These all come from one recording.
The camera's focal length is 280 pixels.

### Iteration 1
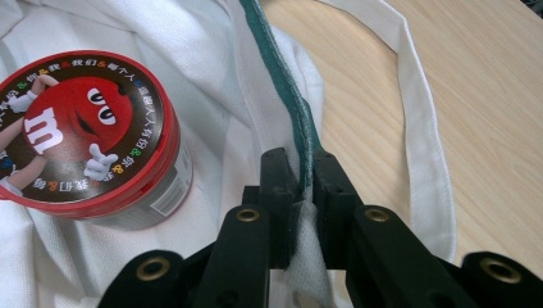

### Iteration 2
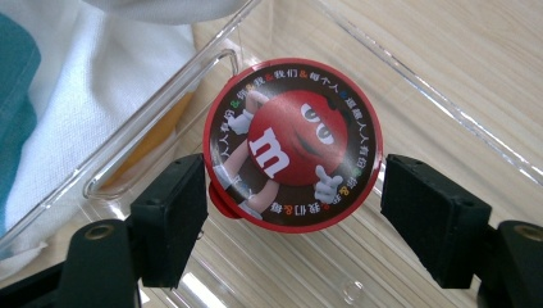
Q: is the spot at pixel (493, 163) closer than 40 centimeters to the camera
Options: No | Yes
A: Yes
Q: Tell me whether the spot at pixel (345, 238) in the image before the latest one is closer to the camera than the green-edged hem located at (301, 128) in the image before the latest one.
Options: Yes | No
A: Yes
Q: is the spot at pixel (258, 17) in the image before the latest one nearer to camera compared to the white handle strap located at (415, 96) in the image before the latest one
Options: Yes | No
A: Yes
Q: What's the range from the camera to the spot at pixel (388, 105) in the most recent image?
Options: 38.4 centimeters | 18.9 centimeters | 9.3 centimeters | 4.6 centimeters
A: 18.9 centimeters
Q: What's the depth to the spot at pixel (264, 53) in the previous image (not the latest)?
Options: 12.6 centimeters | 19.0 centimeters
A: 12.6 centimeters
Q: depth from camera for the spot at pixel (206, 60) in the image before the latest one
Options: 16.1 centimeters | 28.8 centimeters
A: 16.1 centimeters
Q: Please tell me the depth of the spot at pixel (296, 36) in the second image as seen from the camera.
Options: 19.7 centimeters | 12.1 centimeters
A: 19.7 centimeters
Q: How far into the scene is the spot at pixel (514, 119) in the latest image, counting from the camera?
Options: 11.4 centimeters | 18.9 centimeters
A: 18.9 centimeters
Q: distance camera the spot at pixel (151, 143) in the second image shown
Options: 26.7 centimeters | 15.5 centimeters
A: 15.5 centimeters
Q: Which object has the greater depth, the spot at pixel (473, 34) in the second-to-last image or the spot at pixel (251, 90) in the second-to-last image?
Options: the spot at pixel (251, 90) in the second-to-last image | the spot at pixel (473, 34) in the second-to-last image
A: the spot at pixel (473, 34) in the second-to-last image
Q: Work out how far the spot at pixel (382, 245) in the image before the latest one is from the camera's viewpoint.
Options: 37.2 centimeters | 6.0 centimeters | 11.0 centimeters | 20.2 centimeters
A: 6.0 centimeters
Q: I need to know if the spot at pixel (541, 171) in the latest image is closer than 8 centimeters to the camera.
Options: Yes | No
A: No
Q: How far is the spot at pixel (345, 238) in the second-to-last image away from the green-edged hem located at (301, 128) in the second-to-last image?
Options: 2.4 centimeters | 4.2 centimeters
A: 4.2 centimeters
